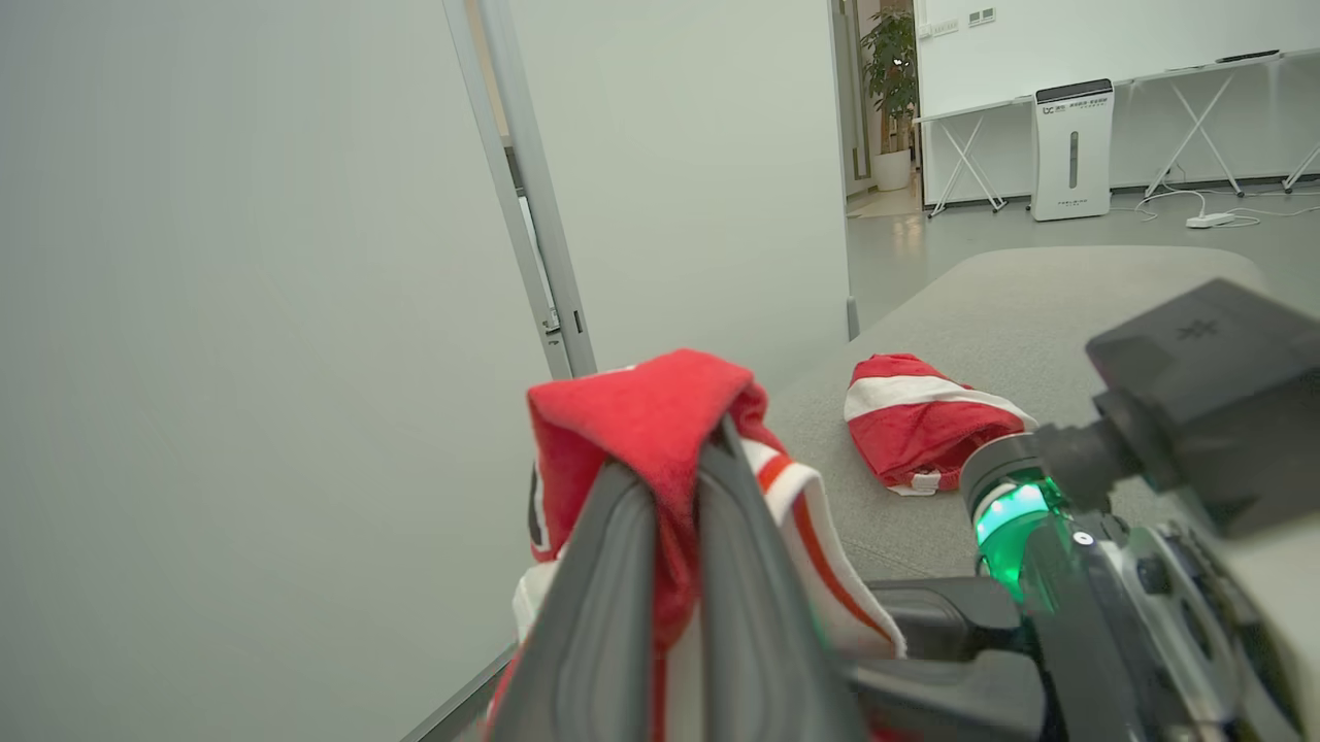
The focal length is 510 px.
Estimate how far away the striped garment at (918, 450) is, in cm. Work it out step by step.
Physical size ≈ 11.3 cm
Edge pixels: (898, 494), (952, 380)
Apparent size = √((952 − 898)² + (494 − 380)²) = 126 px
Distance from the camera = focal length × physical size ÷ apparent size = 510 × 11.3 ÷ 126 = 45.7 cm
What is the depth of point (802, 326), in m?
1.25
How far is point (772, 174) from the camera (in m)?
1.10
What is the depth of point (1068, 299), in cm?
74.6
